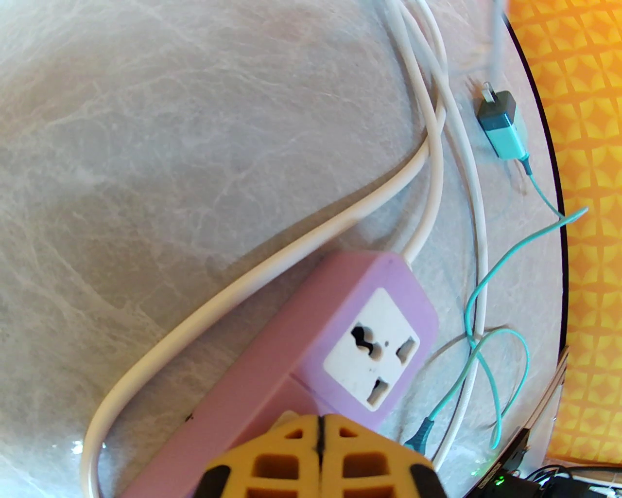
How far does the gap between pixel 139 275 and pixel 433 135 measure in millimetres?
158

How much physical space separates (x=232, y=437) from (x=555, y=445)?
0.71 meters

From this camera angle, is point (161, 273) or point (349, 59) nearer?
point (161, 273)

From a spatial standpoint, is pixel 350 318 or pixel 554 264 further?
pixel 554 264

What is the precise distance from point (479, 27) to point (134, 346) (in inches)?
15.48

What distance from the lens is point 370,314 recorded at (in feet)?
0.34

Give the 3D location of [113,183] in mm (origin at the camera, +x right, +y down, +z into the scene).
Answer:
(-64, -25, 88)

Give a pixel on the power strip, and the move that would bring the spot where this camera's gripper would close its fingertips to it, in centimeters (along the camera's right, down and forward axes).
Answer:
(251, 389), offset (-1.3, -0.7, 0.1)

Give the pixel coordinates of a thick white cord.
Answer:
[291, 252]

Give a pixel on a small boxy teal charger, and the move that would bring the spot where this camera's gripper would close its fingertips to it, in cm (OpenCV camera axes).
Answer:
(502, 127), offset (14.7, -14.4, 10.2)

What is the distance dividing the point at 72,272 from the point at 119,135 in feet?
0.15

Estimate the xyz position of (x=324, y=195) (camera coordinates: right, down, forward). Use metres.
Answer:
(0.006, -0.026, 0.131)

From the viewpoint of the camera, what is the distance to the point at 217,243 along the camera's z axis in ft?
0.35

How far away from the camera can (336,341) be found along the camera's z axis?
0.10m

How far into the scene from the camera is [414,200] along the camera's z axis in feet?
0.53

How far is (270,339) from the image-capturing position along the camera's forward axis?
0.11 metres

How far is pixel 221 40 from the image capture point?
0.10m

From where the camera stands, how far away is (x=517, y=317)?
245 millimetres

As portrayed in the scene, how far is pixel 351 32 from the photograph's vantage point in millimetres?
140

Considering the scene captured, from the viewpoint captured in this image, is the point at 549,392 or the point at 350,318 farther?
the point at 549,392
